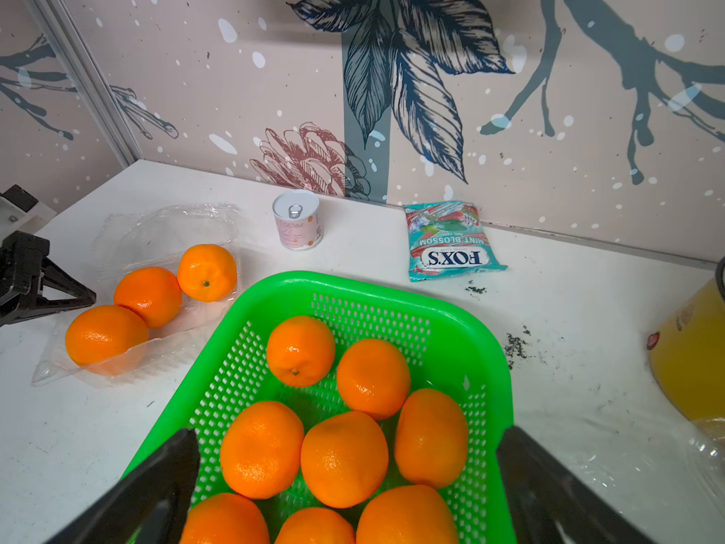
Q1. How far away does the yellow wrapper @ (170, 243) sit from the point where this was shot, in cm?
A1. no yellow wrapper in view

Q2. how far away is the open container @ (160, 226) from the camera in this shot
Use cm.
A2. 53.9

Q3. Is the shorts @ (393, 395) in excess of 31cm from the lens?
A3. not visible

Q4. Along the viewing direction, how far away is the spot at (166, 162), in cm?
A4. 71.8

